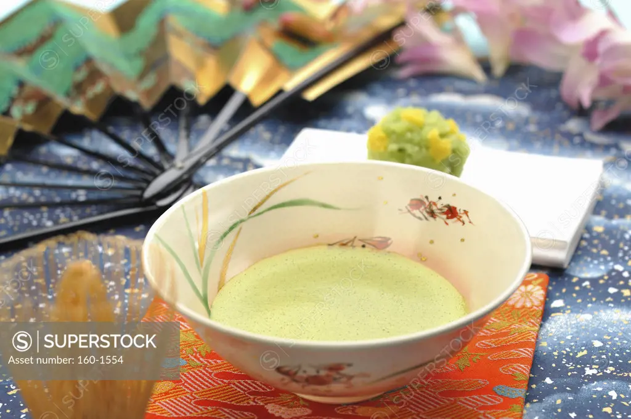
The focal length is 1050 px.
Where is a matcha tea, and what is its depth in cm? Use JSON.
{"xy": [337, 295], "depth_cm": 35.4}
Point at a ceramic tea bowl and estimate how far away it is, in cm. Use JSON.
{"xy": [347, 221], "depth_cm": 38.3}
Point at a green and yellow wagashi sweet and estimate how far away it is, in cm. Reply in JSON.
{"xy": [419, 140], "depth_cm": 41.0}
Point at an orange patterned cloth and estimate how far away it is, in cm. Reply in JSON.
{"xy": [424, 399], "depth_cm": 33.1}
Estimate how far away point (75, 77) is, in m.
0.49
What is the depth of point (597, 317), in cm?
38.0
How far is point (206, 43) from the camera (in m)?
0.54
